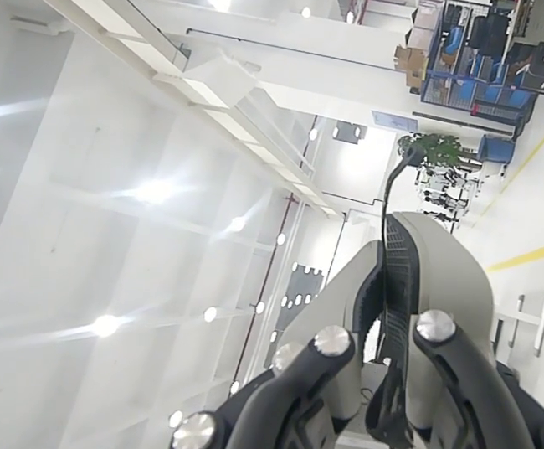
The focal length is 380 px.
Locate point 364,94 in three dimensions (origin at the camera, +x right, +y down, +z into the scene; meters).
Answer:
(1.354, -1.864, 5.248)

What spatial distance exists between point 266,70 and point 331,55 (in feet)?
3.299

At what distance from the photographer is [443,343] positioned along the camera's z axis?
0.075 meters

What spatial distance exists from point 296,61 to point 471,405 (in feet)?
20.255

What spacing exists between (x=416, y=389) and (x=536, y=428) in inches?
1.08

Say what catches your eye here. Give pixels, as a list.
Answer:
- zip tie (392, 175)

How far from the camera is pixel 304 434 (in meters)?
0.078

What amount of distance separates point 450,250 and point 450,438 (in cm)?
4.9

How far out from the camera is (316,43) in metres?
5.598

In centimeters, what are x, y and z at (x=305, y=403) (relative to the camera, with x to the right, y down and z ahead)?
(0.8, 3.8, 7.9)

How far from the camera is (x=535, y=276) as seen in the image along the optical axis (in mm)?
2659

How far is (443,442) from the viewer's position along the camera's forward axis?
0.249ft

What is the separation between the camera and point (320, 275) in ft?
27.790

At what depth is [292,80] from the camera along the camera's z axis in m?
5.716

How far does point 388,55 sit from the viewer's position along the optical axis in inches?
201.49
